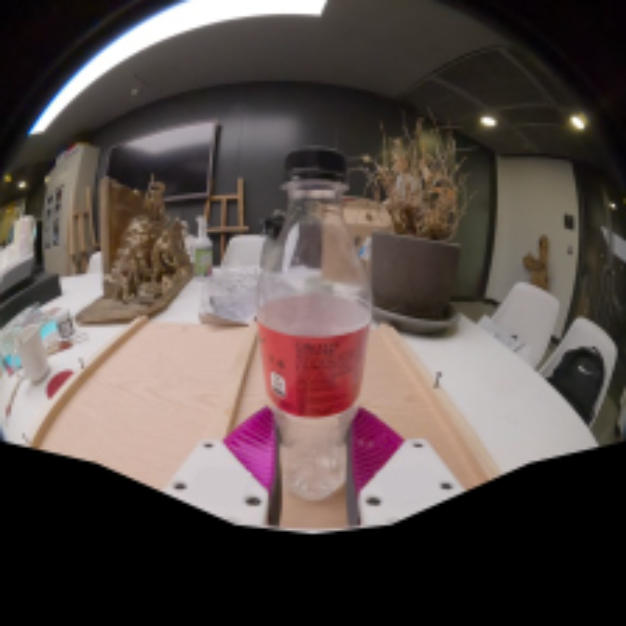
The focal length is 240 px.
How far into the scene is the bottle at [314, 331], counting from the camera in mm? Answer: Approximately 87 mm.
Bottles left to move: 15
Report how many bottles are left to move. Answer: 15 bottles
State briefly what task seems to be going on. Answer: Gripping a plastic bottle
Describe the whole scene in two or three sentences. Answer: A gripper with purple fingers is in front of a clear plastic bottle with a black cap and a red label, above a wooden board on a white table. A bronze-coloured sculpture and a large grey pot of dried plants stand further back. The room has dark walls, a wall-mounted screen, white chairs and ceiling lights.
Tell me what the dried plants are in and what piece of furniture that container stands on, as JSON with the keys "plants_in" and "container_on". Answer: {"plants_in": "grey pot", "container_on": "white table"}
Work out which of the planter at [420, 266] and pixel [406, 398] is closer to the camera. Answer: That would be pixel [406, 398].
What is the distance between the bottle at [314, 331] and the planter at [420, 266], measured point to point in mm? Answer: Somewhere around 437 mm.
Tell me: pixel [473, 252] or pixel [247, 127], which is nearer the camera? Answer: The nearer one is pixel [247, 127].
